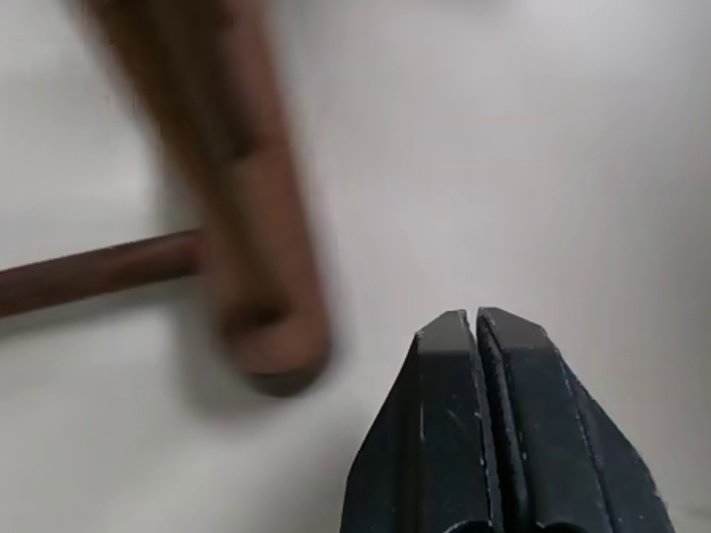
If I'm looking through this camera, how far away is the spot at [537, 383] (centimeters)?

around 7.1 cm

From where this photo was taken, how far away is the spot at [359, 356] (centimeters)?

around 13.8 cm

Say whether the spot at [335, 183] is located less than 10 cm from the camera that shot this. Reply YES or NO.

NO

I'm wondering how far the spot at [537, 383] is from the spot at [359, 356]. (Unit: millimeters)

around 70 mm

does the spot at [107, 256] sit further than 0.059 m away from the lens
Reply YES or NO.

YES

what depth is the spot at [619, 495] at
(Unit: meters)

around 0.060 m

